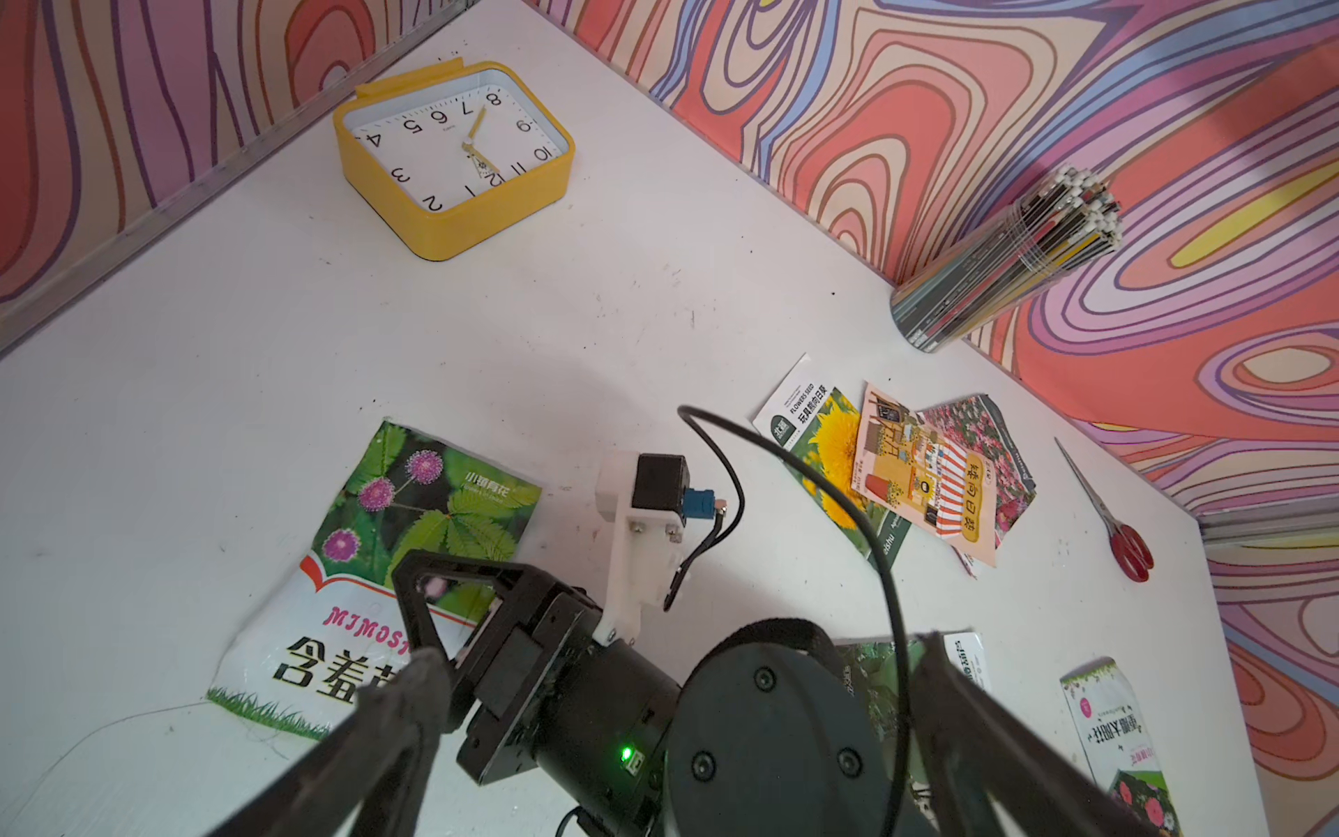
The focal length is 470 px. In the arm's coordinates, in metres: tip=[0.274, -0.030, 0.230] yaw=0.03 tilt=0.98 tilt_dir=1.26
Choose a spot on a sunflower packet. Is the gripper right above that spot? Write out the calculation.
Sunflower packet: at (806, 416)
Going straight down, the gripper lands at: (549, 660)
Error right in the picture ≈ 0.240 m
Error up in the picture ≈ 0.183 m
Picture right, in the arm's axes = (cos(yaw), sin(yaw)) = (cos(0.03), sin(0.03)) = (1.000, 0.030)
Picture up, in the arm's axes = (-sin(yaw), cos(yaw)) = (-0.030, 1.000)
Move = error right × picture right + error up × picture up = 0.240 × (1.000, 0.030) + 0.183 × (-0.030, 1.000) = (0.235, 0.190) m
Target = tip + move = (0.274, -0.030) + (0.235, 0.190) = (0.509, 0.160) m
Distance to move = √(0.235² + 0.190²) = 0.302 m
Lined up (within 0.02 m)? 0.302 ≥ 0.02, so no
